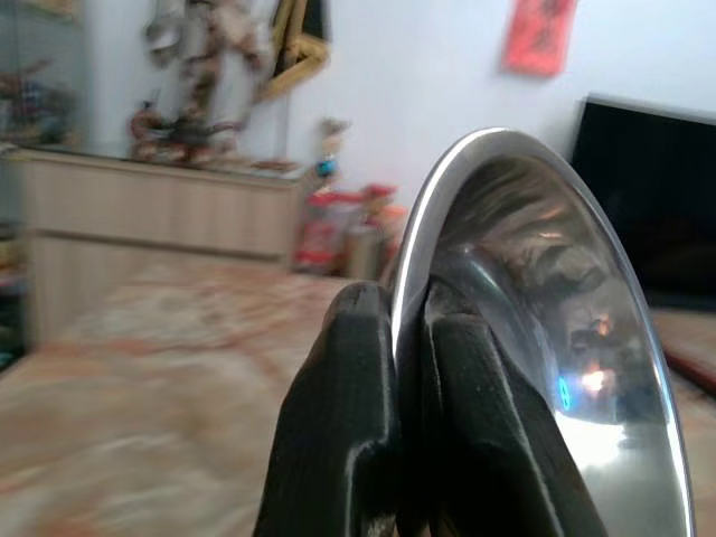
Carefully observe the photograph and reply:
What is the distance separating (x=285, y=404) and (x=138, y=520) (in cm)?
32.9

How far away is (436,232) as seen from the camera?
94 millimetres

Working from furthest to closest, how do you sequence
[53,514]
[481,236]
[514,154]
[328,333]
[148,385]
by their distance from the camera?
1. [148,385]
2. [53,514]
3. [481,236]
4. [514,154]
5. [328,333]

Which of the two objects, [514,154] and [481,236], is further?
[481,236]

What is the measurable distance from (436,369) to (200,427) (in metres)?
0.412

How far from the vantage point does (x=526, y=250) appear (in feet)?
0.605

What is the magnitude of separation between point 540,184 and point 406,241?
0.095 metres

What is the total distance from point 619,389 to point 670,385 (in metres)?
0.022

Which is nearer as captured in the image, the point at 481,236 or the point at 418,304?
the point at 418,304

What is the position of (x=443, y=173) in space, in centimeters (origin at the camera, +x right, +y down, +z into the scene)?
(1.8, -2.1, 10.0)

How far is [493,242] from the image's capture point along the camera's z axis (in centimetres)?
17.4

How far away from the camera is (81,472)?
34.8 centimetres

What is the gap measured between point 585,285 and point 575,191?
46 millimetres

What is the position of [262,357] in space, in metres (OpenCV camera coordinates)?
(-0.126, 0.112, 0.567)

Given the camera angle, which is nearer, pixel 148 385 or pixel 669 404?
pixel 669 404

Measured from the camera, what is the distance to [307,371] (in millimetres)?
67

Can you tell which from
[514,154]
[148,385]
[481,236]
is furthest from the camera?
[148,385]

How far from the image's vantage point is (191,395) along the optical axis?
469mm

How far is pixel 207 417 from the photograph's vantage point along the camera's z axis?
43.8 centimetres

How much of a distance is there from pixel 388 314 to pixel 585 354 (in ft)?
0.521

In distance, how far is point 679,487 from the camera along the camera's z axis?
181 mm

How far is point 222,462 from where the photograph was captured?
382mm

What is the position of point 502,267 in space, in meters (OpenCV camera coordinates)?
(0.056, 0.000, 0.183)
